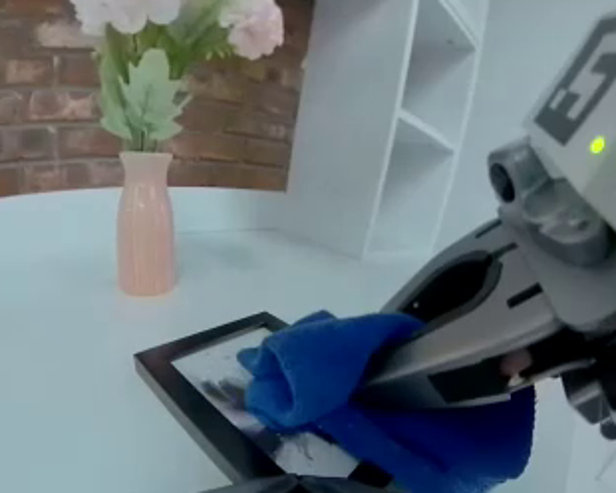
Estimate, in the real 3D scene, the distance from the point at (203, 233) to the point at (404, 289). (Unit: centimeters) 45.0 cm
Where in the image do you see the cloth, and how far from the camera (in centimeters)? (342, 386), 11.0 cm
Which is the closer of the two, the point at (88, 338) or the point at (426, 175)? The point at (88, 338)
